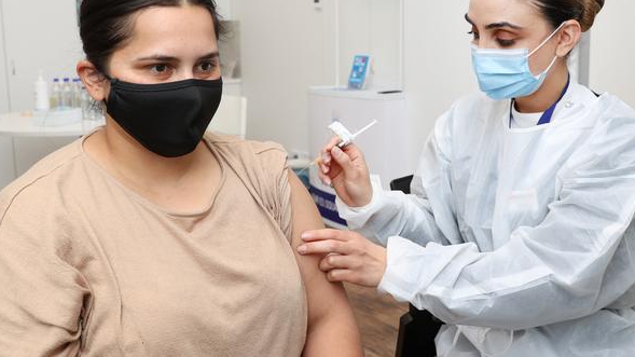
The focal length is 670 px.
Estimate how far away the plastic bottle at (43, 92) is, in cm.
379.9
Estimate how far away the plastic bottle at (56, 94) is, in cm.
398.2
